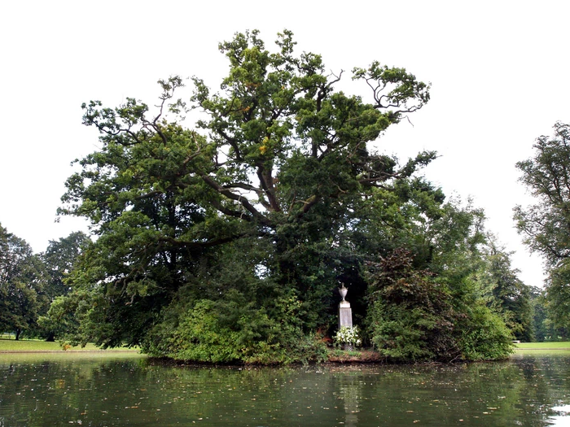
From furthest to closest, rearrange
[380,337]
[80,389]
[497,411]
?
[380,337] → [80,389] → [497,411]

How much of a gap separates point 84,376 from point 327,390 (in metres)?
7.45

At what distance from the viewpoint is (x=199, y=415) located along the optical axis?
5.70 meters

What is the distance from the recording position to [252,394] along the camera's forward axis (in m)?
7.81

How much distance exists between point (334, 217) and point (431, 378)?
32.6ft

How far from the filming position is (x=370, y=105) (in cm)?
1787

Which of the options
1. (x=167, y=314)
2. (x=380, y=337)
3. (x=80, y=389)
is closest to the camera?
(x=80, y=389)

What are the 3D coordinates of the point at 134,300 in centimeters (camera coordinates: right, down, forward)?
(-721, 418, 2061)

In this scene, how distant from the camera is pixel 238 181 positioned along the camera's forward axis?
22051 mm

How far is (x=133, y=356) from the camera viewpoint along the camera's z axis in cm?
2707

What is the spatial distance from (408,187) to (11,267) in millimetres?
46434

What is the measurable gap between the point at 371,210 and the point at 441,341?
6656 millimetres

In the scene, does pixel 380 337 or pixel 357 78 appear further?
pixel 357 78

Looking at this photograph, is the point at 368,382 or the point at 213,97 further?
the point at 213,97

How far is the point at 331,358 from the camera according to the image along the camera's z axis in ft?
51.1

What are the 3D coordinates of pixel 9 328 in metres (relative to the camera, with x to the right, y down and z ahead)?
(-28.12, 11.79, 43.84)

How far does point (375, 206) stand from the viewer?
20070 millimetres

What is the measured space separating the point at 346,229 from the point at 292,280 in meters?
3.20

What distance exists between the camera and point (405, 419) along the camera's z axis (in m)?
5.24

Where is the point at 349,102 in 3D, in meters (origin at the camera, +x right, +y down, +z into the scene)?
(2.61, -4.50, 17.28)

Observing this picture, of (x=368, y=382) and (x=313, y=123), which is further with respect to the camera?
(x=313, y=123)

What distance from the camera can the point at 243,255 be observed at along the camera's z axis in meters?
17.9

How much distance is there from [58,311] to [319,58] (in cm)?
1649
